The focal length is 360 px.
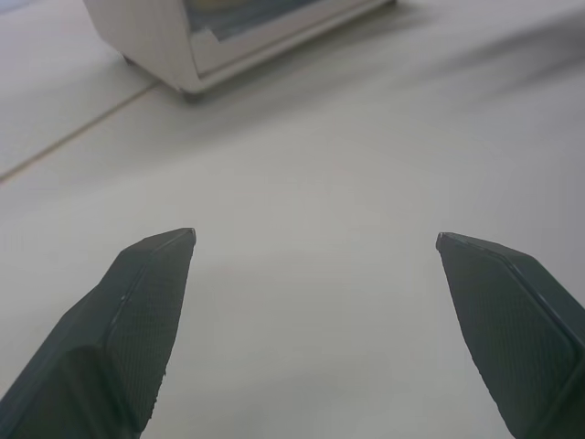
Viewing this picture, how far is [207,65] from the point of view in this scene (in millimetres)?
276

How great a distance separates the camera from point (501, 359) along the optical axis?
0.072 meters

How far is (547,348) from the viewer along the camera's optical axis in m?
0.061

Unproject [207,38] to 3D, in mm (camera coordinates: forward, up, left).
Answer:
(264, 135, 63)

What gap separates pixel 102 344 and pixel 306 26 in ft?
1.055

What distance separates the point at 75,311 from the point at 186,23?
9.62 inches

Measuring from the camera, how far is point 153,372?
0.071m

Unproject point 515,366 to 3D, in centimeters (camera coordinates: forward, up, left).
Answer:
(6.8, -2.8, -4.3)

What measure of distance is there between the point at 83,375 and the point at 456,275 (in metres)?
0.083

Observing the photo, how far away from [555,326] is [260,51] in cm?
29.6

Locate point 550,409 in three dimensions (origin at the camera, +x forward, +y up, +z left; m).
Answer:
(0.060, -0.032, -0.044)

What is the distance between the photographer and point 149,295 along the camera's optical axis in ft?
0.231

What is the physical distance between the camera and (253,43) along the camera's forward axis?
0.952ft

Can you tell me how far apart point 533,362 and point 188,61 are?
0.900ft

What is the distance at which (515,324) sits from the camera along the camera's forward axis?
0.224 ft

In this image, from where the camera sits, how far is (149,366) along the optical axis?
0.070 metres

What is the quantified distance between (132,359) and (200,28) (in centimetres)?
25.6

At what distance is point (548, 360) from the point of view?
0.061 m
